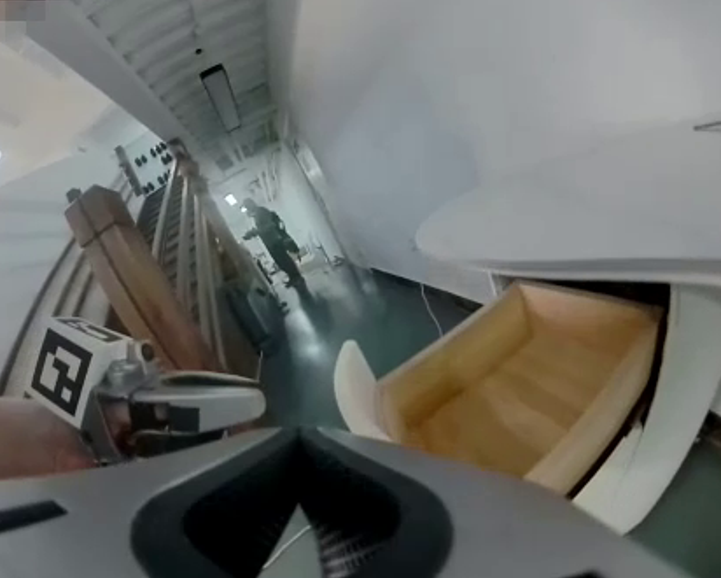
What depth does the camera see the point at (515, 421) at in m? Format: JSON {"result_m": 0.32}
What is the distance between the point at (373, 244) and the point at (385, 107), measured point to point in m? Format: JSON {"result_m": 1.41}
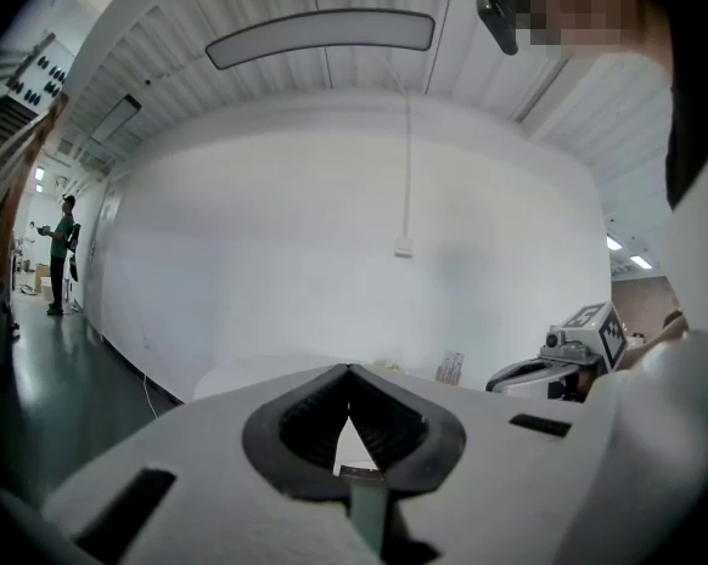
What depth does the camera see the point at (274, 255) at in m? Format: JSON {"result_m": 0.93}
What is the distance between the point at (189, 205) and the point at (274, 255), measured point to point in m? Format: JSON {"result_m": 0.87}
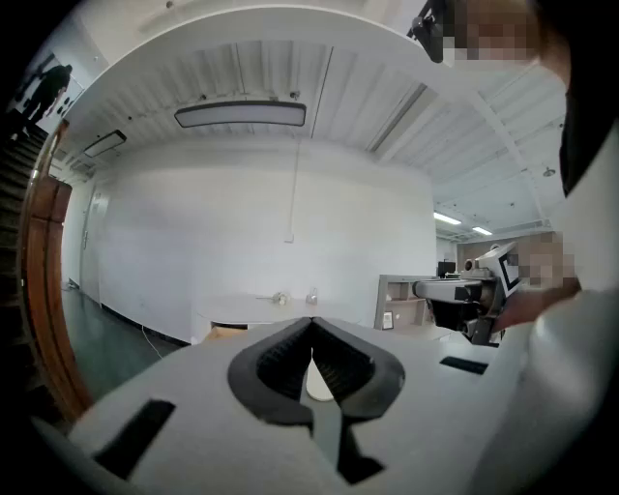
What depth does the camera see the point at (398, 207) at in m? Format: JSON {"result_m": 1.67}
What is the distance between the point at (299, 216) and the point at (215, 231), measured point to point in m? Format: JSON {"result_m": 0.88}
